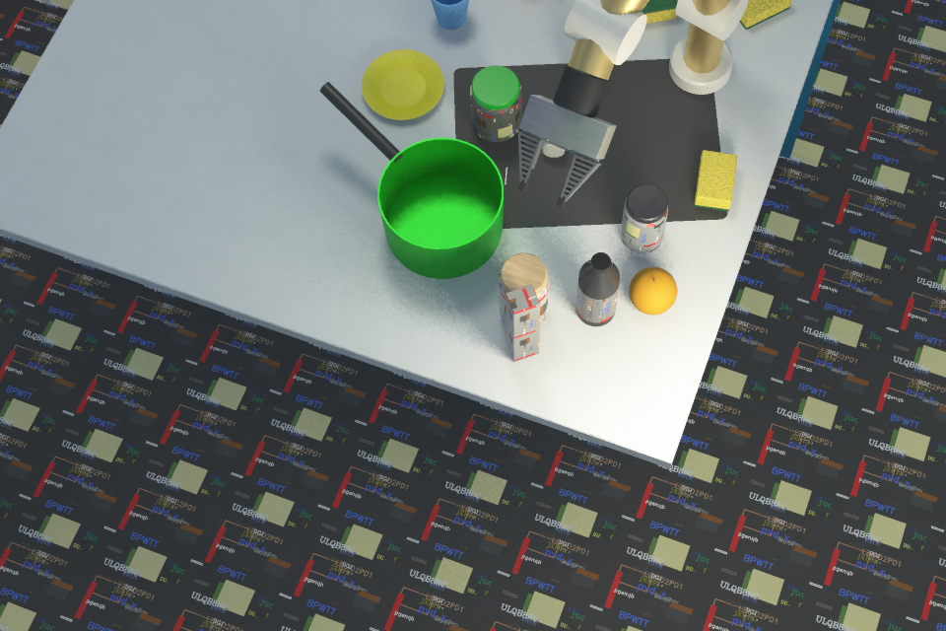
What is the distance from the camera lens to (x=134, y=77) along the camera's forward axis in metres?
2.695

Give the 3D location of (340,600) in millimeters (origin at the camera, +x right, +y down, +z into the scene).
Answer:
(-258, 556, 3028)

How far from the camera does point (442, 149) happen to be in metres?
2.522

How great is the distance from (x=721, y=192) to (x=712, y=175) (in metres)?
0.034

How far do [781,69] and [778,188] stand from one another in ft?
2.395

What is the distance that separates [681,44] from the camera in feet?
8.690

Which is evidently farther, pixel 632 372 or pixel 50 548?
pixel 50 548

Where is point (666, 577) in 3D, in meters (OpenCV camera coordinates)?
(0.378, 0.510, 3.029)

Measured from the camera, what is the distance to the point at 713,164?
255.4 cm

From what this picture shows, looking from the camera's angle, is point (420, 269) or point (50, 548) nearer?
point (420, 269)

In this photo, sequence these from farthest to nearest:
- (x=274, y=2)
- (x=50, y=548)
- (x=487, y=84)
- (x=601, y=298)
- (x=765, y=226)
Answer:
(x=765, y=226)
(x=50, y=548)
(x=274, y=2)
(x=487, y=84)
(x=601, y=298)

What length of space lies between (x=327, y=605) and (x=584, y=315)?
92.3 cm

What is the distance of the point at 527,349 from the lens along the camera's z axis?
7.976 ft

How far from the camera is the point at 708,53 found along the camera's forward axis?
257.1cm

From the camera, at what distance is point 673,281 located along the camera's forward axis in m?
2.447

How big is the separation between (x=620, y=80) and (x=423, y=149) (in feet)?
1.279

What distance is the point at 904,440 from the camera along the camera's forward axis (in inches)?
123.17
